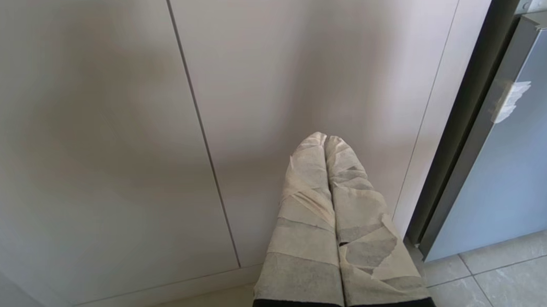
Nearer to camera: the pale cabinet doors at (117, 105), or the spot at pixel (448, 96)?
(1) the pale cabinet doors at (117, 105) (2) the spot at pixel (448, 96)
1
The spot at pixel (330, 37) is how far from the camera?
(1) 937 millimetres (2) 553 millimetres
2
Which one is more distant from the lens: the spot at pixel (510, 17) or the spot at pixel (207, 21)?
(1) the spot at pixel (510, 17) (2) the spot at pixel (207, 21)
1
